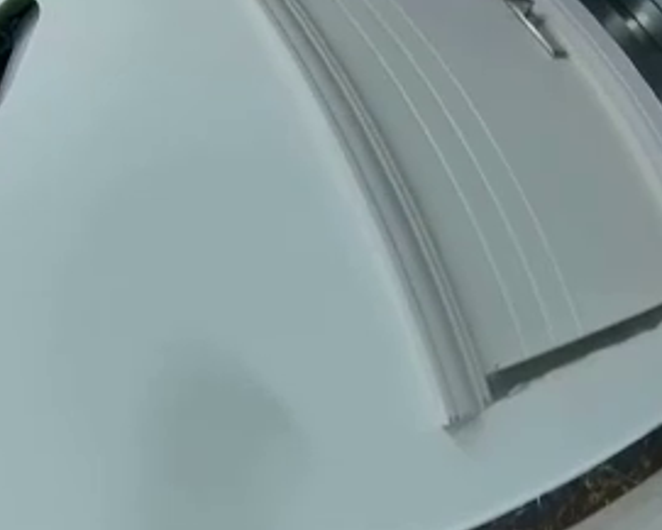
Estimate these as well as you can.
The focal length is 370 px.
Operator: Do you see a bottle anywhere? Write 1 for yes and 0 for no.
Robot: 0
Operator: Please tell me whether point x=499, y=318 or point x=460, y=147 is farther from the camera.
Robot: point x=460, y=147
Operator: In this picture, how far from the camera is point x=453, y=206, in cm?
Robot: 81.3
